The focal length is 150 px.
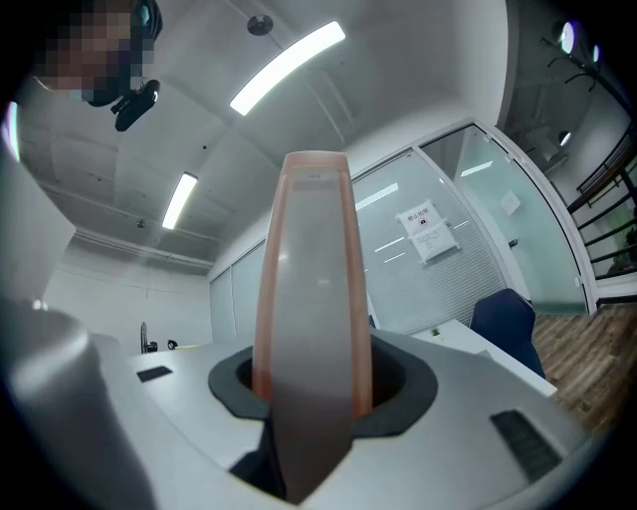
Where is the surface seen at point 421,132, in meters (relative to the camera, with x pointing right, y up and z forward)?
(1.098, 1.322, 1.193)

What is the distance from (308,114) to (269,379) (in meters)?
2.640

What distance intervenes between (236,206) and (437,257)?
3292mm

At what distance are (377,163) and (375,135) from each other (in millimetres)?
500

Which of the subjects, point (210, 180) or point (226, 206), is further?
point (226, 206)

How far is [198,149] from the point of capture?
1.622 meters

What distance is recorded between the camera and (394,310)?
107.0 centimetres

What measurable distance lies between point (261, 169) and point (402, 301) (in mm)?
2732

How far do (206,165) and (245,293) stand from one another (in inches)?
84.61

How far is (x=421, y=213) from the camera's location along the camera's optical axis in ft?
3.605

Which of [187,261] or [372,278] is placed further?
[187,261]

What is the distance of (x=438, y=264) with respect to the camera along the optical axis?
97.0 centimetres

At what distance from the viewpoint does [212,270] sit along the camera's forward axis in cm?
285.5

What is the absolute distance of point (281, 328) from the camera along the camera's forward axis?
6.4 cm

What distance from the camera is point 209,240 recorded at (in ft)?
9.811

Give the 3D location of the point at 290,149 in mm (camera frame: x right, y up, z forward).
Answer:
(-501, 1674, 2116)

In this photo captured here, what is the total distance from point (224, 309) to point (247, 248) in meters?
1.176

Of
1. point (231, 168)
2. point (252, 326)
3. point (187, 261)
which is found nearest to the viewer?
point (252, 326)

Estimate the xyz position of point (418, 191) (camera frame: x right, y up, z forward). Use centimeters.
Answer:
(87.0, 55.3, 114.9)

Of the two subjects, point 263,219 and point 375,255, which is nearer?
point 375,255

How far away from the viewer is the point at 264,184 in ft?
8.126

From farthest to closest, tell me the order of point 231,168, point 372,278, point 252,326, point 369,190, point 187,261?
point 187,261 > point 231,168 > point 252,326 > point 369,190 > point 372,278

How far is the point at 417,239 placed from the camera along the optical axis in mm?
1083
